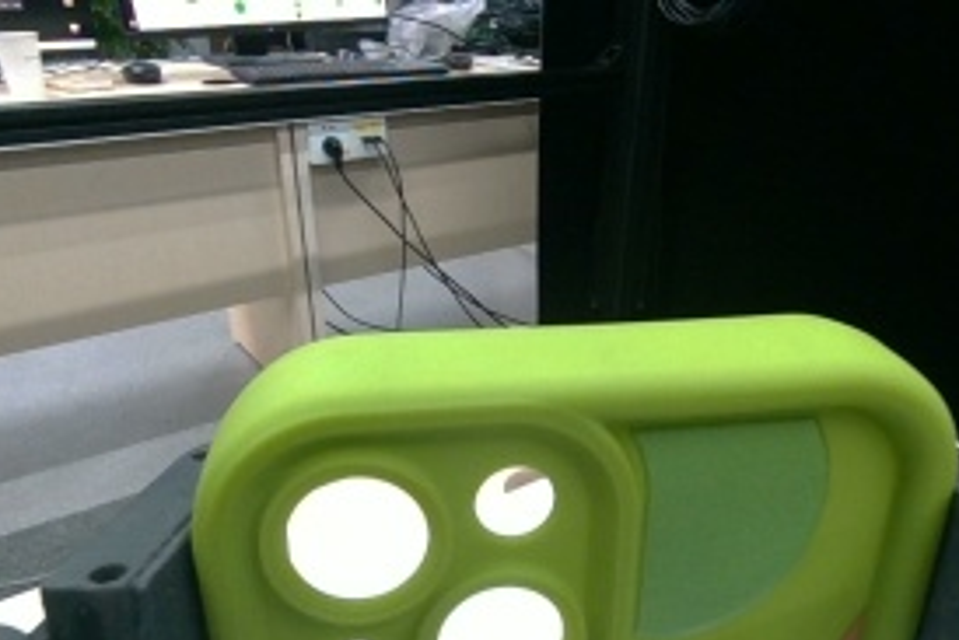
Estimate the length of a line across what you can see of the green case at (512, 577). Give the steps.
Real span ≈ 7.8 cm
Edge pixels: (201, 577), (925, 577)
Span in pixels = 925 - 201 = 724 px
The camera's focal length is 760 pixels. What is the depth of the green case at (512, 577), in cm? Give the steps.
Depth = focal length · real span / span in pixels = 760 · 7.8 / 724 = 8.2 cm
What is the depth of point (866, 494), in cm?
8.2
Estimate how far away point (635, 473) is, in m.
0.077
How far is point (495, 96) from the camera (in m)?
1.211
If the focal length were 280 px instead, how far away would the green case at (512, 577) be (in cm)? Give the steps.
Depth = focal length · real span / span in pixels = 280 · 7.8 / 724 = 3.0 cm
